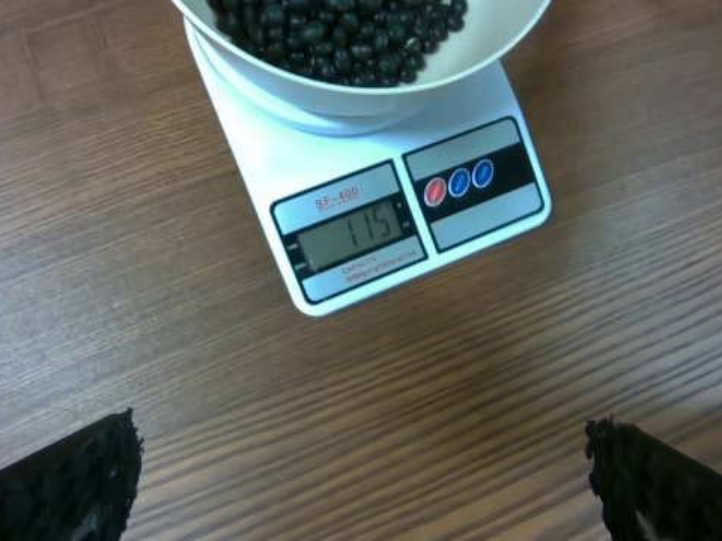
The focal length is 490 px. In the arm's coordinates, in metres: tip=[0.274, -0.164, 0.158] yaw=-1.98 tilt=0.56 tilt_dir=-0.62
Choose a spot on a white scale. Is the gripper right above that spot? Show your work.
White scale: pixel (387, 202)
Where the gripper would land: (333, 363)
Offset right in the image ≈ 0.026 m
Offset up in the image ≈ 0.084 m
Image right, in the arm's axes = (cos(yaw), sin(yaw)) = (cos(-1.98), sin(-1.98)) = (-0.398, -0.917)
Image up, in the arm's axes = (-sin(yaw), cos(yaw)) = (0.917, -0.398)
Move = offset right × image right + offset up × image up = 0.026 × (-0.398, -0.917) + 0.084 × (0.917, -0.398) = (0.067, -0.057) m
New position = tip + move = (0.274, -0.164) + (0.067, -0.057) = (0.341, -0.221) m
Distance to move = √(0.067² + (-0.057)²) = 0.088 m
Lined up (within 0.02 m)? 0.088 ≥ 0.02, so no
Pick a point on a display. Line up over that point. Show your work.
Display: pixel (364, 230)
Where the gripper would land: (333, 363)
Offset right in the image ≈ 0.014 m
Offset up in the image ≈ 0.069 m
Image right, in the arm's axes = (cos(yaw), sin(yaw)) = (cos(-1.98), sin(-1.98)) = (-0.398, -0.917)
Image up, in the arm's axes = (-sin(yaw), cos(yaw)) = (0.917, -0.398)
Move = offset right × image right + offset up × image up = 0.014 × (-0.398, -0.917) + 0.069 × (0.917, -0.398) = (0.058, -0.040) m
New position = tip + move = (0.274, -0.164) + (0.058, -0.040) = (0.332, -0.204) m
Distance to move = √(0.058² + (-0.040)²) = 0.070 m
Lined up before moving (within 0.02 m)? 0.070 ≥ 0.02, so no
